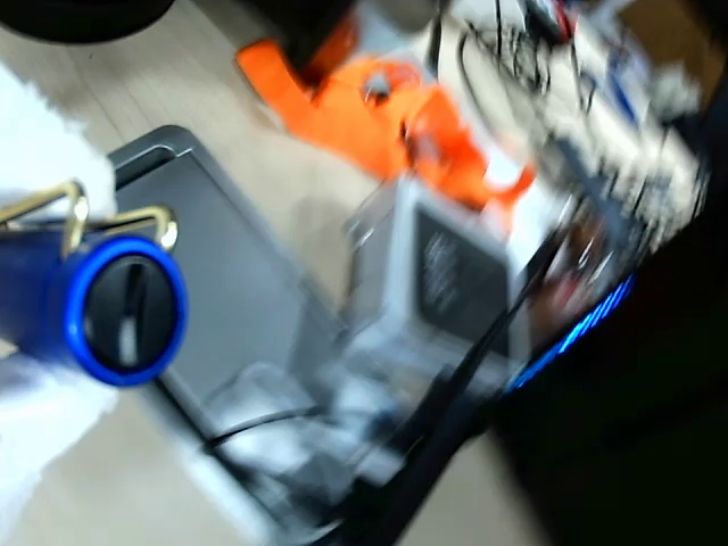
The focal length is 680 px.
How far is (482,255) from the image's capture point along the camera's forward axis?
1.243 ft

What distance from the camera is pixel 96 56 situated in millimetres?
322

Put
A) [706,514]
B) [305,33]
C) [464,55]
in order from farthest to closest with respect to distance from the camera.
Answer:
[464,55], [305,33], [706,514]

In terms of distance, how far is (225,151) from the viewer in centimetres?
34.6

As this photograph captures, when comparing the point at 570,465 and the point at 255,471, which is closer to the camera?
the point at 255,471

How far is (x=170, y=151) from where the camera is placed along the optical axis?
0.322 metres

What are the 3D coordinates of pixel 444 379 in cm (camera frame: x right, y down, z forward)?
(2.5, 4.7, 35.1)

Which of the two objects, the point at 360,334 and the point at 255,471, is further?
the point at 360,334

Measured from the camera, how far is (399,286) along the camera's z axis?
329mm

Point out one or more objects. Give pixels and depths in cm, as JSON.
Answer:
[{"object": "dark grey slab", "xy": [229, 274], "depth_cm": 31.3}]

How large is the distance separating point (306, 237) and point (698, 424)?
0.221 m

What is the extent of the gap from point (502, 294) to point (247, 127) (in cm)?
17.0

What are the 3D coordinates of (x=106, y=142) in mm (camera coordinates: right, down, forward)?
(-144, -73, 303)

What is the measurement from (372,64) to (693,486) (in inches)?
13.07

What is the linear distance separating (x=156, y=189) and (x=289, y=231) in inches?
2.96

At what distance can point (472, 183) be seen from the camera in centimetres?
44.2

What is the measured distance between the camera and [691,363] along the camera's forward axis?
288 mm

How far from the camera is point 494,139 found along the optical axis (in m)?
0.503
